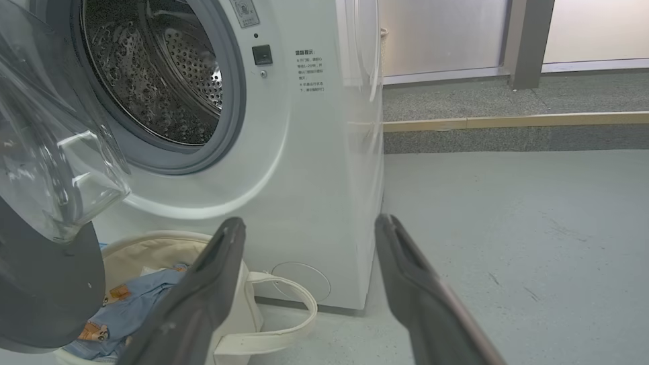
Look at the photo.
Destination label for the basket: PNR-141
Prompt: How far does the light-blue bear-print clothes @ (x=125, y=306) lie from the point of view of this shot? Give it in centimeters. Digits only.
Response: 43.7

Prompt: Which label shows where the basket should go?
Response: The basket should go to the place labelled PNR-141.

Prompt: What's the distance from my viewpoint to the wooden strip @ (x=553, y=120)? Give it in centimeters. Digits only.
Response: 95.3

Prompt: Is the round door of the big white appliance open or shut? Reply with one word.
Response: Open

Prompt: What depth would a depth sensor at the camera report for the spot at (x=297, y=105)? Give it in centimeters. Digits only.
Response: 39.3

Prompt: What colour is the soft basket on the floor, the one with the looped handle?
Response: Cream or off-white

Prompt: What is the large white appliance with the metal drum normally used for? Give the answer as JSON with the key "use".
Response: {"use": "washing clothes"}

